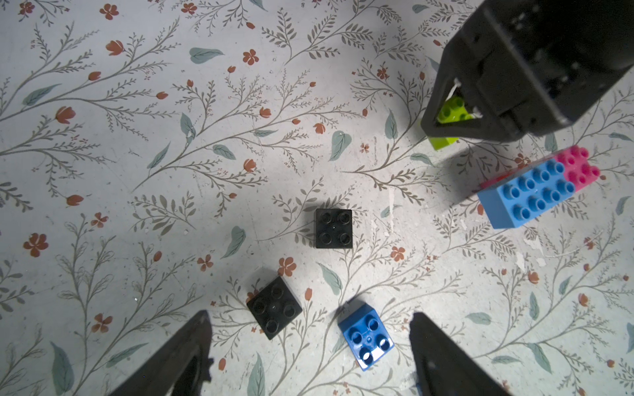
Question: How much jaw opening does the dark blue square brick located at 366,336 require? Tell me briefly.
Answer: About 3.2cm, judging by the image.

Question: In three-dimensional space, how far apart are the dark blue square brick located at 366,336 and the long light blue studded brick located at 525,195? Tell me briefly.
Answer: Straight line: 16.0cm.

